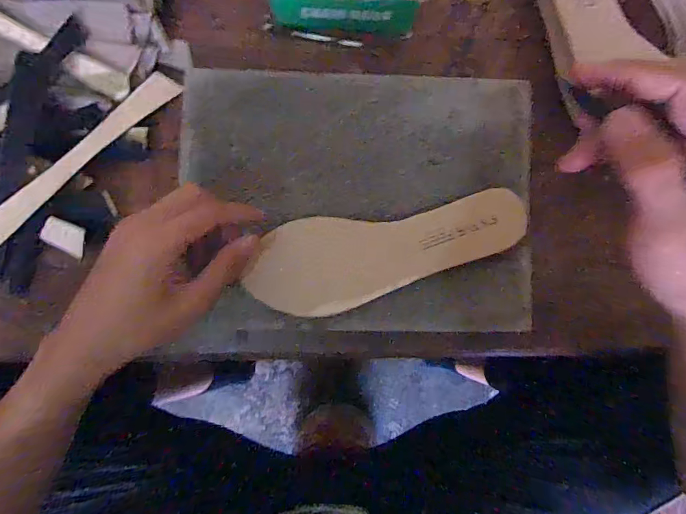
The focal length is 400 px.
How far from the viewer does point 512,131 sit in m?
0.33

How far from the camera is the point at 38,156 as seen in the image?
1.050 feet

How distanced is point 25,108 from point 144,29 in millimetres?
106

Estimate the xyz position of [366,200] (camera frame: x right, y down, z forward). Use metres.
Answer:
(0.022, -0.049, 0.340)

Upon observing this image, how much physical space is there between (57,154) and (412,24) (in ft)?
1.00

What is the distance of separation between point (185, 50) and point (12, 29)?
0.13m

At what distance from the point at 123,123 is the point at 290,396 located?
570mm

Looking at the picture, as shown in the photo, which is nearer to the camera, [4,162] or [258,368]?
[4,162]

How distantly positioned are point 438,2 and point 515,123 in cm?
13.1

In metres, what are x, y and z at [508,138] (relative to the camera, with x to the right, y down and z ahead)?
(0.144, -0.103, 0.328)

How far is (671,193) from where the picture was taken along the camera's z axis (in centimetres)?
15.5

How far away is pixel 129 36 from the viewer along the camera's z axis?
1.088ft

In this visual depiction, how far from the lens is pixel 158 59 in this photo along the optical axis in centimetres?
34.3

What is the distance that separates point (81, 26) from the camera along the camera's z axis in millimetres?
329

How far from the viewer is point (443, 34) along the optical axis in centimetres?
35.0

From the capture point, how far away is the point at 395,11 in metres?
0.34

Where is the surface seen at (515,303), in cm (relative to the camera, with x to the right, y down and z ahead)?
(15.1, 4.0, 33.6)

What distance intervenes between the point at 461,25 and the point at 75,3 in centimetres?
31.8

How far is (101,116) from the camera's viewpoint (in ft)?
1.08
